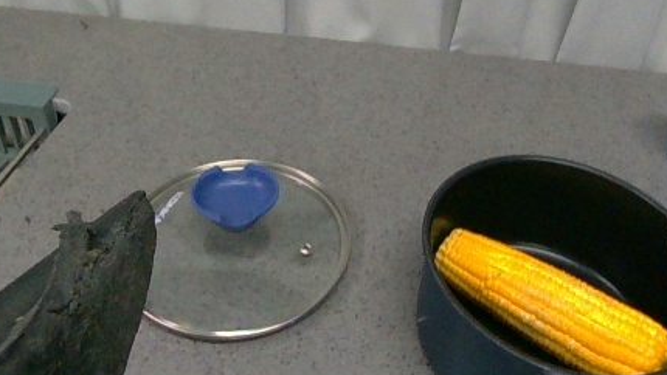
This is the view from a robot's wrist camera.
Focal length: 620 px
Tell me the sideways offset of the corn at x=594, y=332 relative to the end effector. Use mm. 123 millimeters right
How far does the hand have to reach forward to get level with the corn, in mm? 149 millimeters
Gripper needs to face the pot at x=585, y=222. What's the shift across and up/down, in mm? 156 millimeters right; 226 millimeters down
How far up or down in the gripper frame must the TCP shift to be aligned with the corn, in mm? 211 millimeters down
